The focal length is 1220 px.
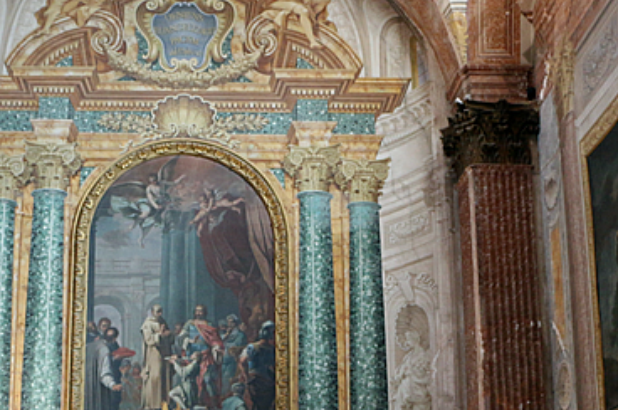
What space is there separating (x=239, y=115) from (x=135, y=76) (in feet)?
5.56

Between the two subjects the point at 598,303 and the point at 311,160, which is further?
the point at 311,160

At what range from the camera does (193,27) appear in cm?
1909

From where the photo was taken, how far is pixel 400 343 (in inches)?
690

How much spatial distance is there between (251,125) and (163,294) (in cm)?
298

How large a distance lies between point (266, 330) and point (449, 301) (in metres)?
2.64

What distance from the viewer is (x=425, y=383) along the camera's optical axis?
17301mm

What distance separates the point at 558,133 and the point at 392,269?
344cm

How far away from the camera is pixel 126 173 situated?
59.6 ft

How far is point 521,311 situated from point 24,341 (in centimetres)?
690

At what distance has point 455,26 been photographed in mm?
16974

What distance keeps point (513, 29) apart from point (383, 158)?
284 cm

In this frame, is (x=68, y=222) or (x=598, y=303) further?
(x=68, y=222)

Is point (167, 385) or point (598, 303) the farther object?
point (167, 385)

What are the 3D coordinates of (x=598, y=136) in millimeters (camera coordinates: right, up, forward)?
(3217, 746, 13943)

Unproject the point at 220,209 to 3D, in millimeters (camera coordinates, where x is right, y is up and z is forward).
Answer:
(-1306, -64, 18083)

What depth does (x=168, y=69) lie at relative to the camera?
18.8 metres

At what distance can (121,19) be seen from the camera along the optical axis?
1895 centimetres

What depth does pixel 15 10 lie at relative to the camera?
18.7 m

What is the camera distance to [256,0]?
1920 cm

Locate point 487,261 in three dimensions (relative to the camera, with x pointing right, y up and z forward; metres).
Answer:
(2.35, -0.75, 16.27)
